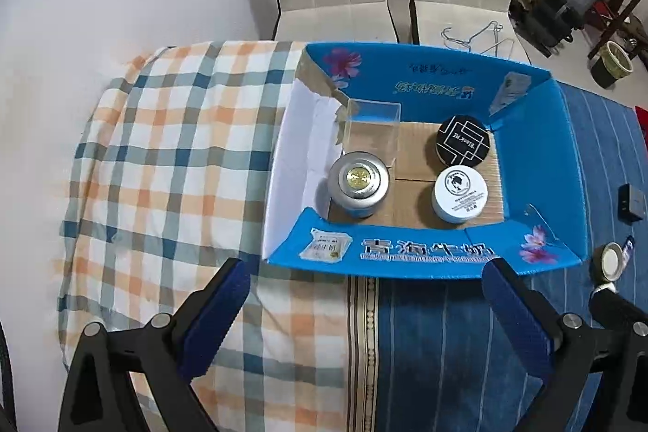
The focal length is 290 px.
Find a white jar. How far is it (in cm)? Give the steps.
Pixel: (458, 192)
Endpoints: (450, 223), (469, 167)
Size in pixels = √((469 − 450)² + (223 − 167)²) = 59 px
True size ≈ 7.1 cm
Distance = focal length × true size / size in pixels = 290 × 7.1 / 59 = 34.9 cm
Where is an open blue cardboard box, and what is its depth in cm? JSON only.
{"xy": [529, 177], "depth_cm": 32.5}
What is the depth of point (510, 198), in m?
0.347
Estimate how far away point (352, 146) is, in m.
0.378
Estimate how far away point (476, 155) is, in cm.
34.7
